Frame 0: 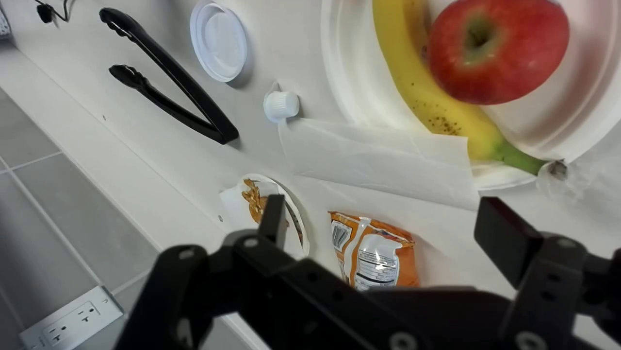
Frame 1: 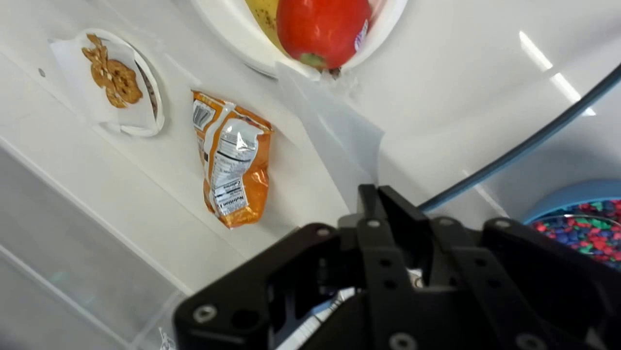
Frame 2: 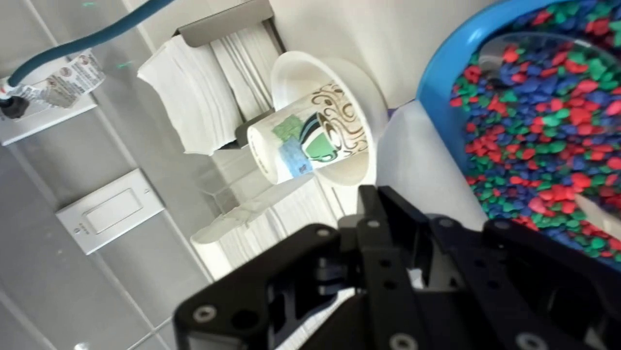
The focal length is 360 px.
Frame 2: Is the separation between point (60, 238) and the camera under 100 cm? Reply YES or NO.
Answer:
YES
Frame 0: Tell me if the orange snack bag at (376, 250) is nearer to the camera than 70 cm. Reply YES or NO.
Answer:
YES
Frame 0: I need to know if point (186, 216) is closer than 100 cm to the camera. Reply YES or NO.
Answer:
YES
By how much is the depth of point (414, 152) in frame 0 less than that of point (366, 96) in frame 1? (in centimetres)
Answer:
5.6
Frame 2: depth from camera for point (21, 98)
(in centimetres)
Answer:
43.2
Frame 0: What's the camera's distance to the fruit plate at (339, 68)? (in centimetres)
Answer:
32.6
